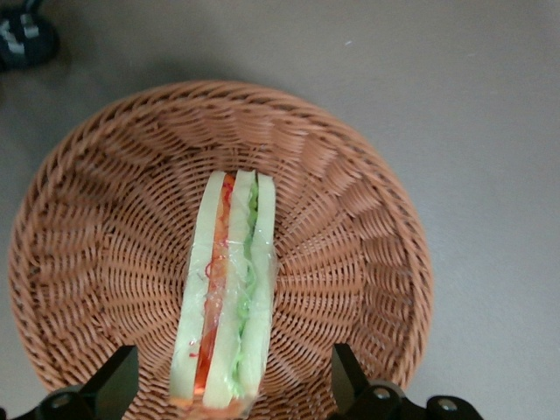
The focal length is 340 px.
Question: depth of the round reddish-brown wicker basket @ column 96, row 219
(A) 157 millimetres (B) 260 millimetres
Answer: B

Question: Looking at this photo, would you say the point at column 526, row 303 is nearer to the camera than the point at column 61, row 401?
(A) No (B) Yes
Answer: A

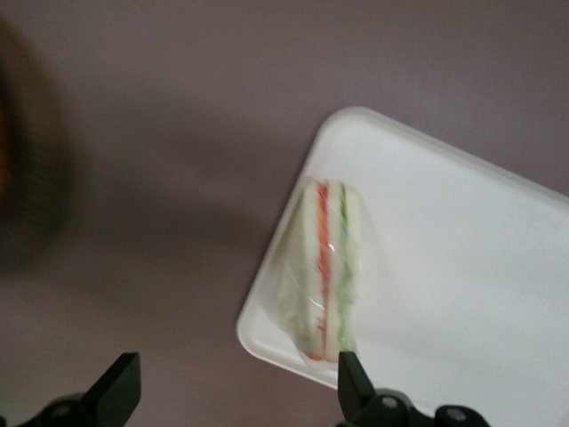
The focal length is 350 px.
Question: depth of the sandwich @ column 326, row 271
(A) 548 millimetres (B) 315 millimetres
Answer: B

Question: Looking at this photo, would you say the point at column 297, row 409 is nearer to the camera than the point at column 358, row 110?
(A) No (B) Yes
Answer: A

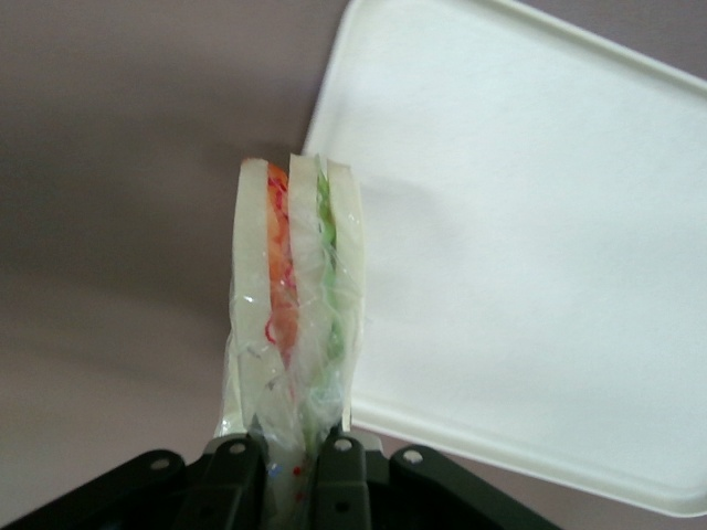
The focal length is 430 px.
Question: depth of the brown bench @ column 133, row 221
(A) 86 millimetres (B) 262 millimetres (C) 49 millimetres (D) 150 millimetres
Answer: B

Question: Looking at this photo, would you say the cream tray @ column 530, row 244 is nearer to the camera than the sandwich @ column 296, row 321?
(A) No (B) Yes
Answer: A

